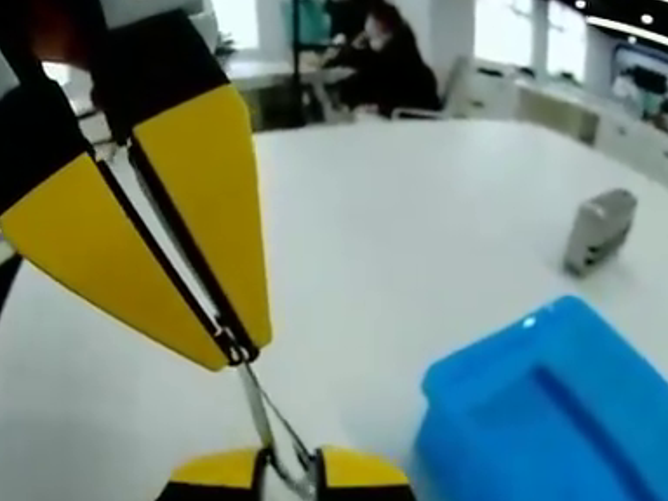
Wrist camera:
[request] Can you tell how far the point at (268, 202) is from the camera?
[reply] 16.0 in
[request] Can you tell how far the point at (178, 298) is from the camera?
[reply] 2.4 in
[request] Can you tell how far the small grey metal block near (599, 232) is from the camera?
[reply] 10.7 in
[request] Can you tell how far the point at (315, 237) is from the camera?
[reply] 13.5 in
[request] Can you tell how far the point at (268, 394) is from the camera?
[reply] 7.7 in
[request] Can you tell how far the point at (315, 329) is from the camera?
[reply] 9.6 in
